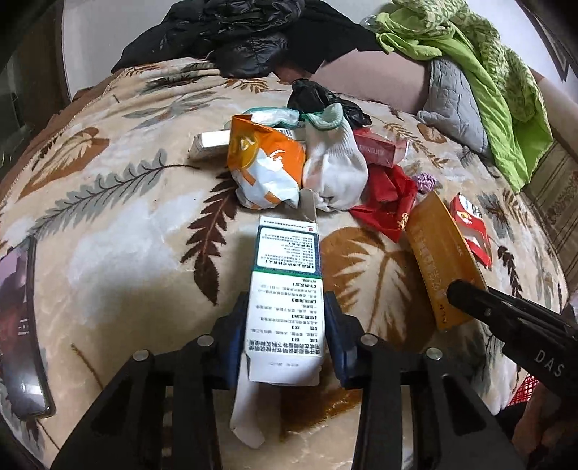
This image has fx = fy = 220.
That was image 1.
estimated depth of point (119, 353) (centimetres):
8.9
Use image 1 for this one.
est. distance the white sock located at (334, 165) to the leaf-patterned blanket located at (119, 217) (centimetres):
18.0
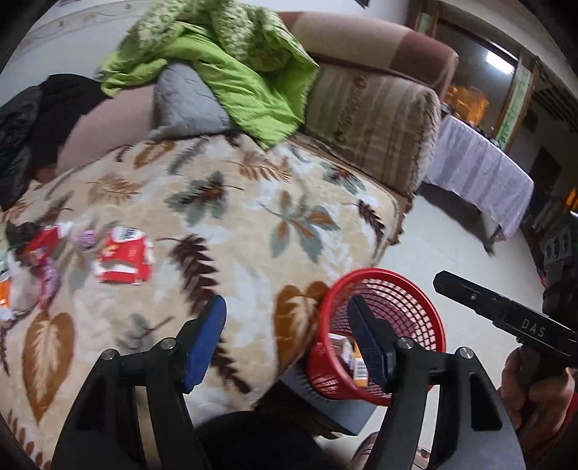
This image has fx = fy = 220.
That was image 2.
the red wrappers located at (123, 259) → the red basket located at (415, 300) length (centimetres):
44.2
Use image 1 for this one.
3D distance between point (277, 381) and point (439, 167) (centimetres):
40.4
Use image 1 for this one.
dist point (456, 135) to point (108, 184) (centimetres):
77.0
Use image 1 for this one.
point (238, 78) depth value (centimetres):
37.6
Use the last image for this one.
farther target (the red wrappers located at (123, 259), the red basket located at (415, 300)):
red basket
